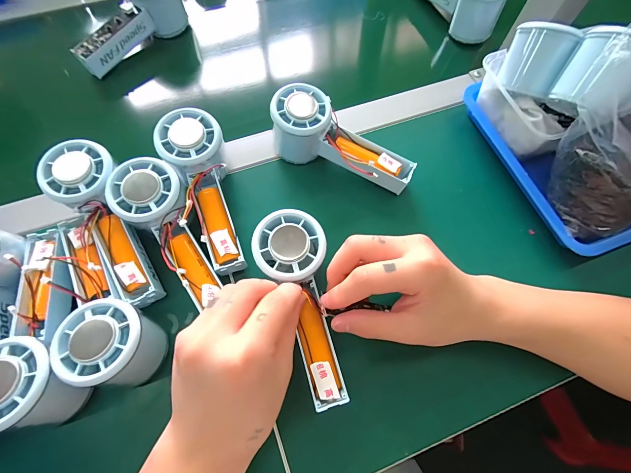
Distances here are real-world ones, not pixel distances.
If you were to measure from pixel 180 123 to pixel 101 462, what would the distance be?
30.9 centimetres

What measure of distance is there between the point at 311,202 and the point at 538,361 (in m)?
0.249

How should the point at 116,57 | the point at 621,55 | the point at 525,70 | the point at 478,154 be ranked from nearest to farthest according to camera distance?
the point at 621,55, the point at 525,70, the point at 478,154, the point at 116,57

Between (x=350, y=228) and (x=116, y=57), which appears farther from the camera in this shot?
(x=116, y=57)

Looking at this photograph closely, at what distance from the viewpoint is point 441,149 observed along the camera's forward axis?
1.207 feet

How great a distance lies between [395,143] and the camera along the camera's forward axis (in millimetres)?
399

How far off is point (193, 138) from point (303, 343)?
0.660ft

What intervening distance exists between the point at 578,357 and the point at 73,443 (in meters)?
0.426

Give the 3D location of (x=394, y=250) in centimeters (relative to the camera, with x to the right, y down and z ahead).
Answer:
(5.6, 1.0, 22.5)

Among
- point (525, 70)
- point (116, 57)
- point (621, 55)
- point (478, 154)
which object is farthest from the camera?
point (116, 57)

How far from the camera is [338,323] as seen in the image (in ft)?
0.759

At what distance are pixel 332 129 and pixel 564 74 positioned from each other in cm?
20.8

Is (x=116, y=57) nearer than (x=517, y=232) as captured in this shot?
No

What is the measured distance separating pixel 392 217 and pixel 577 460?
942mm

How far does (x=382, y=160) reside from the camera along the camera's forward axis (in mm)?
308

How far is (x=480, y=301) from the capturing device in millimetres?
230

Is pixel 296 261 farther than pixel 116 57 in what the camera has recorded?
No

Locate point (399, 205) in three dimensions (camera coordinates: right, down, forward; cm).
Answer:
(8.9, -3.2, 33.4)

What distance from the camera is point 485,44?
436 millimetres

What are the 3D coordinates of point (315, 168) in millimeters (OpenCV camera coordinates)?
(0, -73, 340)

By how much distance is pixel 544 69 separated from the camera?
290 millimetres

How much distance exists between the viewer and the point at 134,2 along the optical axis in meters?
0.378

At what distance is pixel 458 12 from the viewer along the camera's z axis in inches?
16.12
